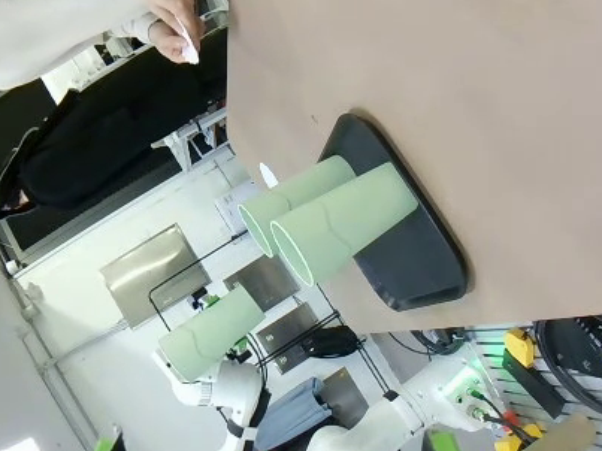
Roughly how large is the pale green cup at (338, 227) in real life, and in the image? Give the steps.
Real span ≈ 17.2 cm
Edges: (283, 259), (409, 187)
Span in pixels = √((409 − 283)² + (259 − 187)²) = 145 px
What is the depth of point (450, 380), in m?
1.076
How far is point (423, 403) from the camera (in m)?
1.082
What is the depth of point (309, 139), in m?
0.816
